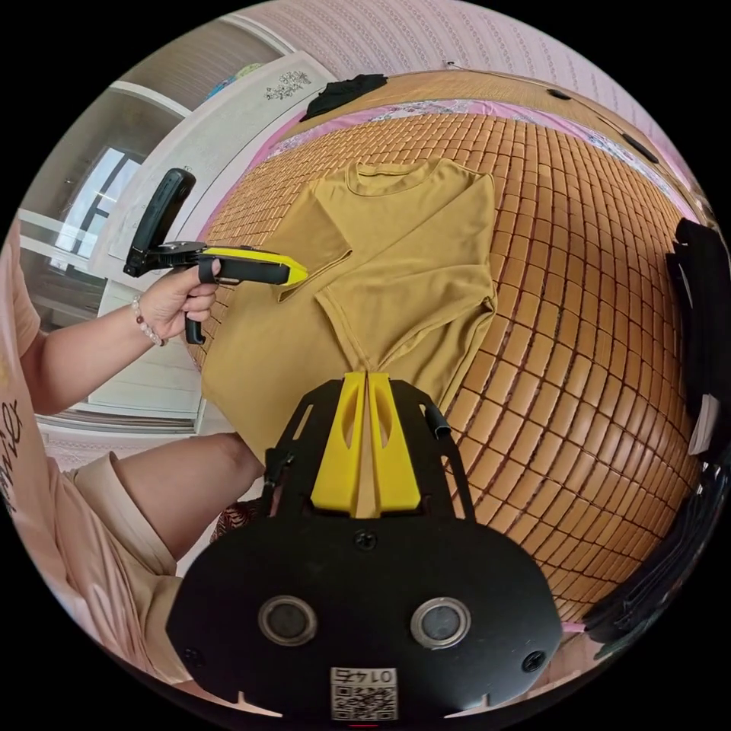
Could you tell me how far apart the spot at <453, 349> and the spot at <437, 302> really are (mm)?

The spot at <437, 302> lies at a distance from the spot at <453, 349> of about 61 millimeters.

What depth does the camera see the spot at <361, 216> at (mm)?

Along the camera's viewing axis, the spot at <361, 216> is 313 millimeters out.

If you measured from the camera, would the spot at <435, 394> or the spot at <333, 475> be closer?

Between the spot at <435, 394> and the spot at <333, 475>, the one that comes first in depth is the spot at <333, 475>.

The spot at <458, 294> — depth (mm)?

By my estimate, the spot at <458, 294> is 227 millimeters from the camera.

Camera-to-spot at <453, 349> range (mm)?

The depth of the spot at <453, 349> is 222 millimeters.

